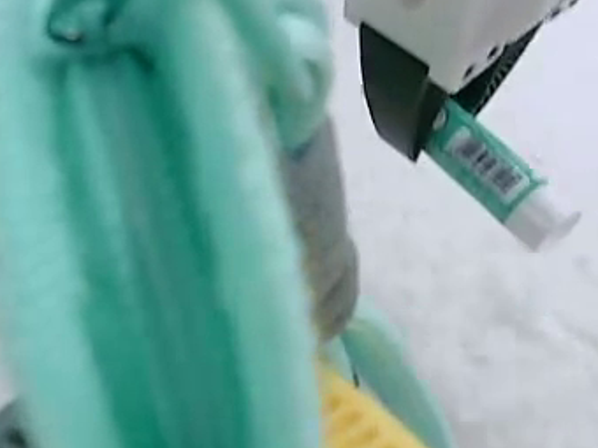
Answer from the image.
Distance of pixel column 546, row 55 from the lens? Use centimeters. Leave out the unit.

41.9

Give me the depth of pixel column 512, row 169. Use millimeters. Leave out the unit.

234

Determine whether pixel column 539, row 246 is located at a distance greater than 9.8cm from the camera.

yes

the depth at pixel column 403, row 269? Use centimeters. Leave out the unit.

32.3

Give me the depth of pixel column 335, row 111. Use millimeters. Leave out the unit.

396

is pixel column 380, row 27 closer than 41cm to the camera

yes

